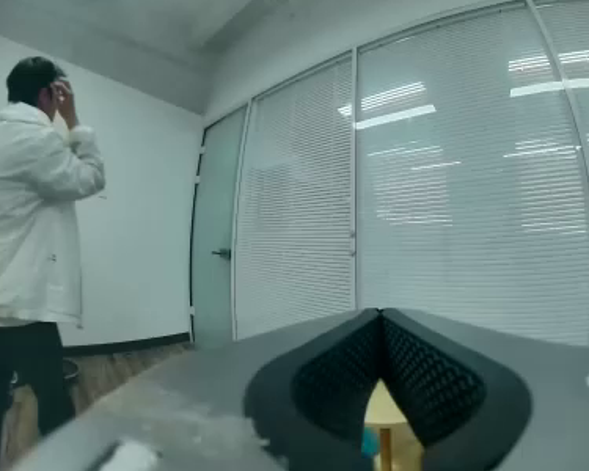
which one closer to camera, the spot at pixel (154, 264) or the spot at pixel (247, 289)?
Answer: spot at pixel (247, 289)
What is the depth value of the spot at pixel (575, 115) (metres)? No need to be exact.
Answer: 0.4
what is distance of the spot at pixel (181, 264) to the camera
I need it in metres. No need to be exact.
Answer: 2.6
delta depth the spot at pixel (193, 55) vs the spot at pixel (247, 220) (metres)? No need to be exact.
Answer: 0.5
